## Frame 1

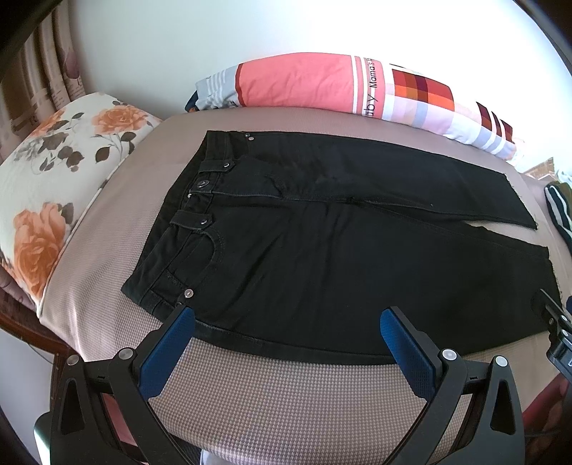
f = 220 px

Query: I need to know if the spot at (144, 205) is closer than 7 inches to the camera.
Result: No
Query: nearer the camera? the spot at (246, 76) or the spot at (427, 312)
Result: spot at (427, 312)
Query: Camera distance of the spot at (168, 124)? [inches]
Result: 19.5
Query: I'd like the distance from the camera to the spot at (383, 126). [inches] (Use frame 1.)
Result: 17.3
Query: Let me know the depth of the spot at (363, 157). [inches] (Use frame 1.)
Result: 13.9
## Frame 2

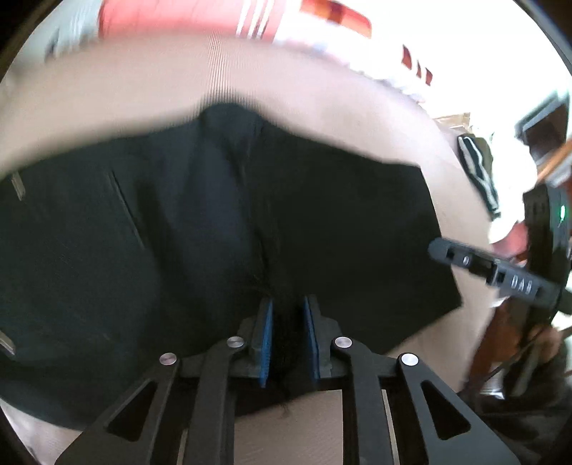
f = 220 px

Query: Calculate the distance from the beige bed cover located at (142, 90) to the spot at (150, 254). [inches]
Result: 8.3
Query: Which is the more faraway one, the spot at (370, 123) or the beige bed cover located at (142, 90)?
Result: spot at (370, 123)
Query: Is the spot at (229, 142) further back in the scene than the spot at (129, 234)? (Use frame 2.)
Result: Yes
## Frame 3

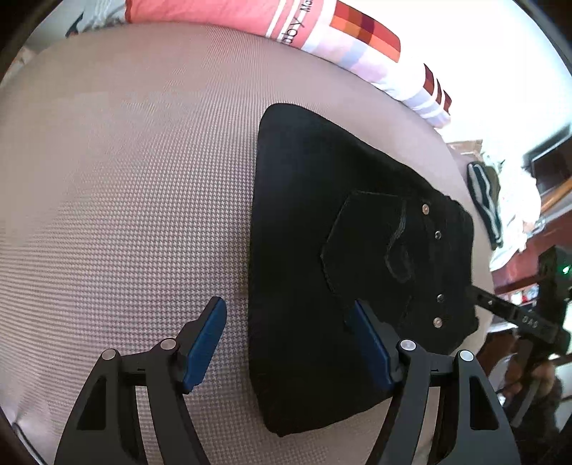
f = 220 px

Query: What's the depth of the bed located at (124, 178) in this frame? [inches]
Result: 5.1
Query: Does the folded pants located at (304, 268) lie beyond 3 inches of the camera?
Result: Yes
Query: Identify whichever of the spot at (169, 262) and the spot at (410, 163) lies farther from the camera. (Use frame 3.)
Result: spot at (410, 163)
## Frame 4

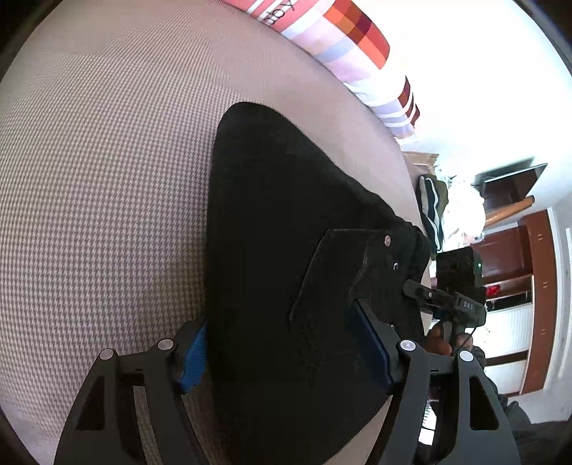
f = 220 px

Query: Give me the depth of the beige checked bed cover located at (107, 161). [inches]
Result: 3.4
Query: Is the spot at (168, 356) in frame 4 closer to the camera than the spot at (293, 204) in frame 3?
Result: Yes
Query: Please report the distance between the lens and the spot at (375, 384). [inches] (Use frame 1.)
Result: 6.5
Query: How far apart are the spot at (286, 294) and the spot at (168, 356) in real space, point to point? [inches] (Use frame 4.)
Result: 3.1
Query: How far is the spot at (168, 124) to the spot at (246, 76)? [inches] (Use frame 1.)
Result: 10.0
